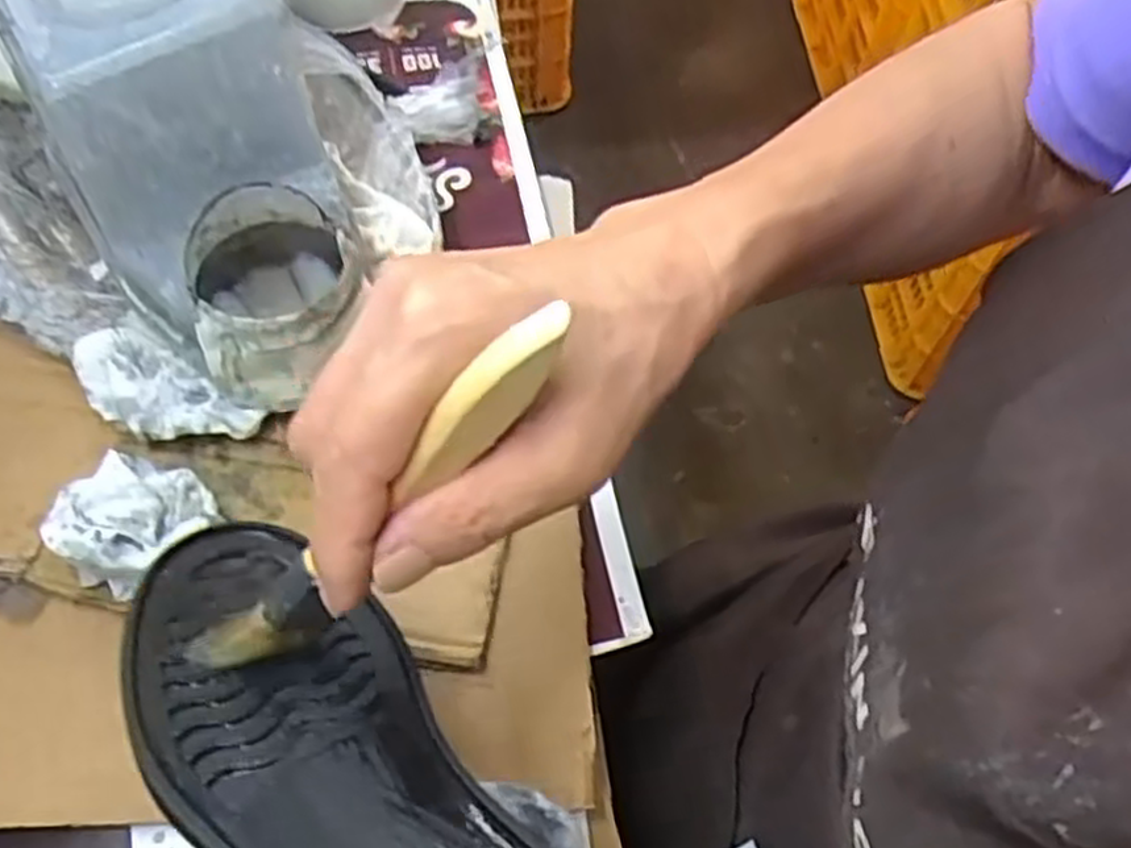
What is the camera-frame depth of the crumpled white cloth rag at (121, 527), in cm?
38.4
